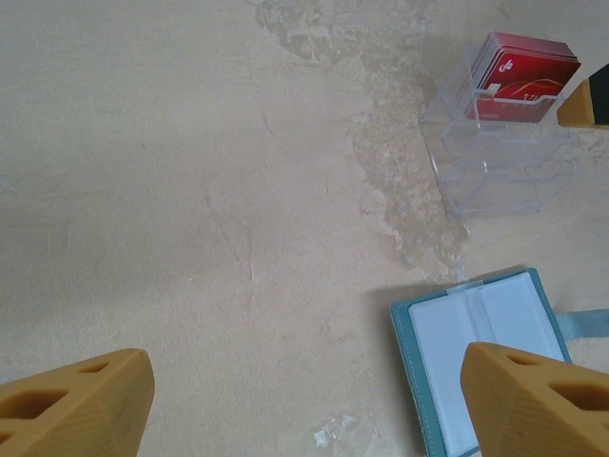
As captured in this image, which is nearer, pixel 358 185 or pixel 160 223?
pixel 160 223

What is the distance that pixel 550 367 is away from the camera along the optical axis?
75mm

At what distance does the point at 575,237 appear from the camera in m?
0.349

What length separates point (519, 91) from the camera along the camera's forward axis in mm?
294

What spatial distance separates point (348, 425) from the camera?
0.745 feet

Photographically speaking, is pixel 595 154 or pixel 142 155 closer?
pixel 142 155

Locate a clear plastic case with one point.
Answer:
[500,163]

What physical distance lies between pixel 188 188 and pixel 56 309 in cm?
10.0

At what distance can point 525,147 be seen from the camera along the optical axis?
1.197ft

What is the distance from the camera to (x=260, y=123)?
0.274 meters

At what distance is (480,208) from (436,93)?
117 mm

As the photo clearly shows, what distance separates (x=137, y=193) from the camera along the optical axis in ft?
0.751

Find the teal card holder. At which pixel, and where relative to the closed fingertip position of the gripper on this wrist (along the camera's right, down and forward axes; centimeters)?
(443,354), offset (9.6, 5.3, 15.6)

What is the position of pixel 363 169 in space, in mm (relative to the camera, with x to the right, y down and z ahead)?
(49, -44, 291)

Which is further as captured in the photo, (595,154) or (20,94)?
(595,154)

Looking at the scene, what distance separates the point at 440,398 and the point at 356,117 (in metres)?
0.218

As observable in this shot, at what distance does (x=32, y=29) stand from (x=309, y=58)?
0.196 meters

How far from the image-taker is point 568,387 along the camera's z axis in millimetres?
72

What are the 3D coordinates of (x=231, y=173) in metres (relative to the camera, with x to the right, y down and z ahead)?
(-0.047, -0.036, 0.254)
